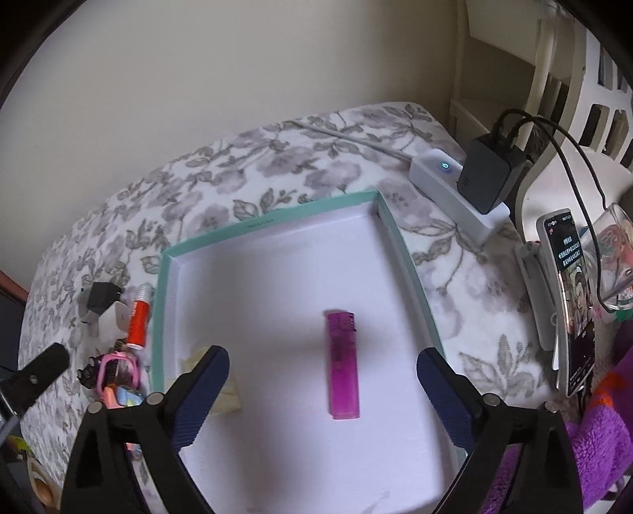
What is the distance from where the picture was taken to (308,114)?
0.36 metres

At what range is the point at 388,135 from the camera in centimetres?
29.5

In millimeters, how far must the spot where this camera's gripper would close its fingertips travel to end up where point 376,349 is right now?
65

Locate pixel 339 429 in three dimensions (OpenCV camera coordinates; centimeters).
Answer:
(1.3, 11.1, 15.4)

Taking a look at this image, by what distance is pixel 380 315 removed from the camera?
0.618ft

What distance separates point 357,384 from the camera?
161 mm

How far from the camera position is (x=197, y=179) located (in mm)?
318

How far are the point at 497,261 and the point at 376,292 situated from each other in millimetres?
130

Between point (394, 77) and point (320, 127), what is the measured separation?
18.5 cm

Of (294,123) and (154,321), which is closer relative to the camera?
(154,321)

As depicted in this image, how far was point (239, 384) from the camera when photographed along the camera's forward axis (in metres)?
0.18

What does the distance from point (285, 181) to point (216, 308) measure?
167 mm

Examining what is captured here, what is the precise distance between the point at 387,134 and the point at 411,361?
0.30 metres

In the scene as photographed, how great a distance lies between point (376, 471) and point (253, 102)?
51.2cm

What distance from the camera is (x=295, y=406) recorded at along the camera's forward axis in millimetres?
166

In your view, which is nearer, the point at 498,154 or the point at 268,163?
the point at 498,154

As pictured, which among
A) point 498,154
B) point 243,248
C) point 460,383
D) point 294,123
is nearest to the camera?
point 460,383

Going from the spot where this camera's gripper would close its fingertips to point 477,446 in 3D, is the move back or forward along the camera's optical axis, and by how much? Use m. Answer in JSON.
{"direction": "back", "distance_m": 0.084}

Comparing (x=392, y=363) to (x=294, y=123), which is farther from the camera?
(x=294, y=123)

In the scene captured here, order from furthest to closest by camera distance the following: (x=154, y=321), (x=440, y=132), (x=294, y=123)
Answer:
(x=294, y=123) → (x=440, y=132) → (x=154, y=321)

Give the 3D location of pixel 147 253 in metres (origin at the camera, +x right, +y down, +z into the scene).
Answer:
(-0.238, -0.035, 0.270)

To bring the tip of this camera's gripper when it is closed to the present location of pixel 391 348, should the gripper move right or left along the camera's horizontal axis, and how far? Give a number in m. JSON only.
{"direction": "right", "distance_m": 0.052}

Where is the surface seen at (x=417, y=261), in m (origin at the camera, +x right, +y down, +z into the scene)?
(0.086, -0.015, 0.206)

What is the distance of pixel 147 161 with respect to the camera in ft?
1.20

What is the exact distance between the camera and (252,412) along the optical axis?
0.17 metres

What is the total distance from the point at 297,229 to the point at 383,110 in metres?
0.29

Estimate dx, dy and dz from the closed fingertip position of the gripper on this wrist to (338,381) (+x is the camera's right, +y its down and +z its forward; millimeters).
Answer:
(11, 37, 33)
